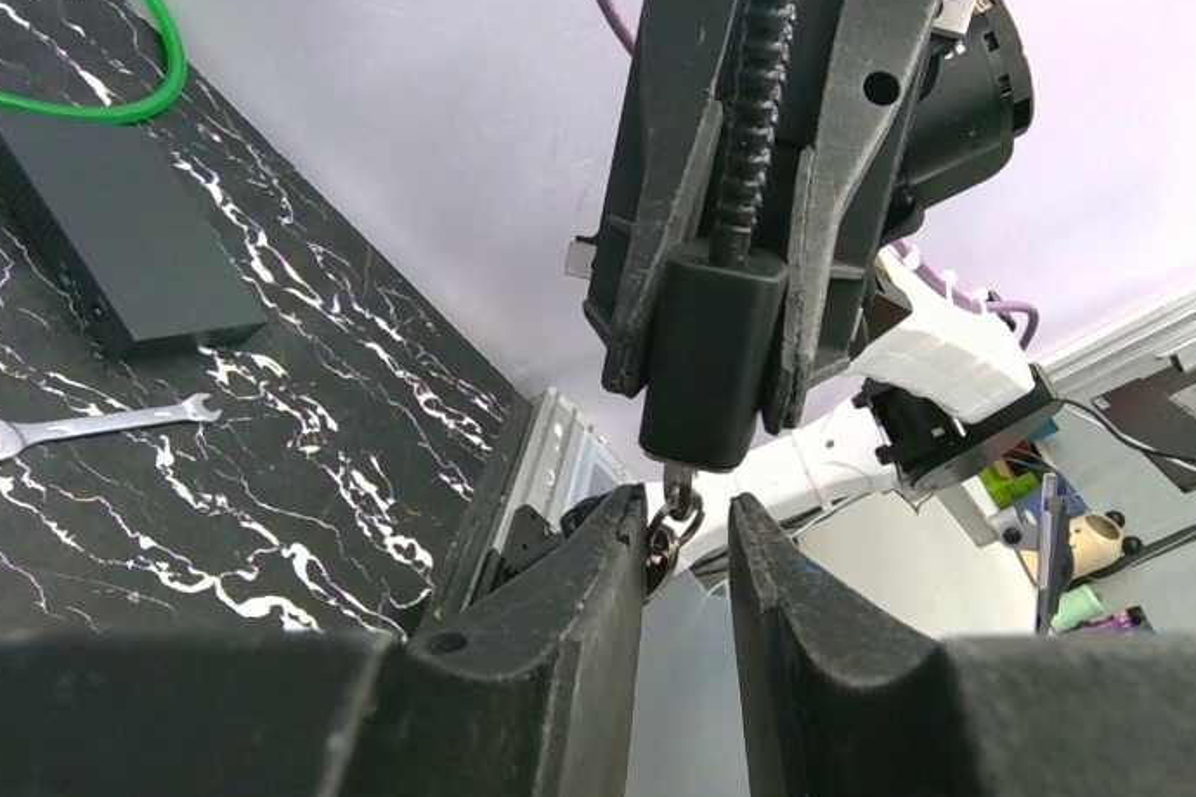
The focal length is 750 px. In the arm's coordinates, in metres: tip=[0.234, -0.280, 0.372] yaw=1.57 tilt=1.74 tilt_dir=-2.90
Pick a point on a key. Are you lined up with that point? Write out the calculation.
Key: at (675, 498)
Spot straight below the gripper: left of the image
Offset right in the image ≈ -0.008 m (as if seen from straight overhead; perspective puts the point's pixel right of the landing spot)
Offset up in the image ≈ -0.011 m
Image right, in the arm's axes = (cos(yaw), sin(yaw)) = (cos(1.57), sin(1.57)) = (0.001, 1.000)
Image up, in the arm's axes = (-sin(yaw), cos(yaw)) = (-1.000, 0.001)
Move = offset right × image right + offset up × image up = -0.008 × (0.001, 1.000) + (-0.011) × (-1.000, 0.001) = (0.011, -0.008) m
Goal = tip + move = (0.234, -0.280) + (0.011, -0.008) = (0.245, -0.288) m
Length of the move = √(0.011² + (-0.008)²) = 0.014 m
Lined up (within 0.02 m)? 0.014 < 0.02, so yes
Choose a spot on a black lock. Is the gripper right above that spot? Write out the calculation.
Black lock: at (720, 362)
Spot straight below the gripper: left of the image
Offset right in the image ≈ -0.029 m (as if seen from straight overhead; perspective puts the point's pixel right of the landing spot)
Offset up in the image ≈ -0.015 m
Image right, in the arm's axes = (cos(yaw), sin(yaw)) = (cos(1.57), sin(1.57)) = (0.001, 1.000)
Image up, in the arm's axes = (-sin(yaw), cos(yaw)) = (-1.000, 0.001)
Move = offset right × image right + offset up × image up = -0.029 × (0.001, 1.000) + (-0.015) × (-1.000, 0.001) = (0.015, -0.029) m
Goal = tip + move = (0.234, -0.280) + (0.015, -0.029) = (0.249, -0.309) m
Length of the move = √(0.015² + (-0.029)²) = 0.033 m
Lined up (within 0.02 m)? 0.033 ≥ 0.02, so no
